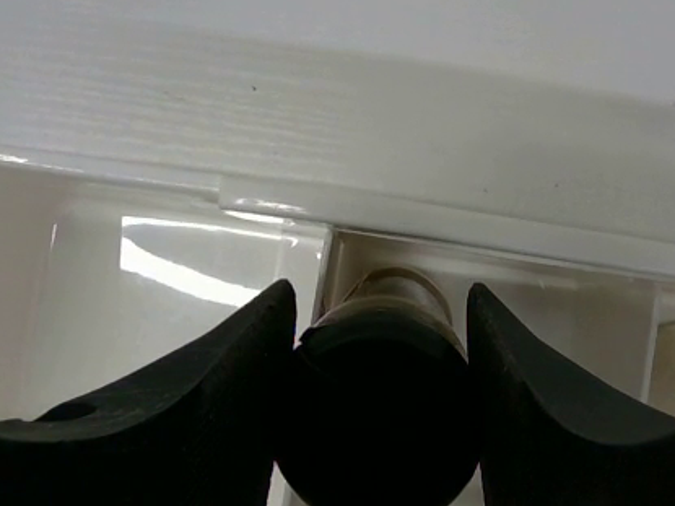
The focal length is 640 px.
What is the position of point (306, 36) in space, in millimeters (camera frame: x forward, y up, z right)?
(230, 79, -11)

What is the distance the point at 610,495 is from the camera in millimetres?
50

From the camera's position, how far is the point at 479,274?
22.3cm

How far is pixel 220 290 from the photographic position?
232mm

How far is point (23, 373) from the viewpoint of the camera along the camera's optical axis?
0.236 meters

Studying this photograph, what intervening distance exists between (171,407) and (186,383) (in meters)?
0.011

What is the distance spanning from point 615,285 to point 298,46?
143 millimetres

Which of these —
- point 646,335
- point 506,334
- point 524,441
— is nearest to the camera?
point 524,441

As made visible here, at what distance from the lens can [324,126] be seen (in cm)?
23.0

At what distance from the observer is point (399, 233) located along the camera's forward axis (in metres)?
0.139

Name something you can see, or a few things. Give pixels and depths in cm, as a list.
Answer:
- held spice jar (378,448): 11.6 cm

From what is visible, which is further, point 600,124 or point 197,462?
point 600,124

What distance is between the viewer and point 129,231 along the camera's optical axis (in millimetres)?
233

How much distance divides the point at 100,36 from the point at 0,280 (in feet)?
0.306

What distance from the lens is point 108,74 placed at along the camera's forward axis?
235 mm

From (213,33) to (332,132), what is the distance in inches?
2.21

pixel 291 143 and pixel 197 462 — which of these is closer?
pixel 197 462

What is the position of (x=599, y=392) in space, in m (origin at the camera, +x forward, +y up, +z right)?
(0.083, -0.019, 0.035)
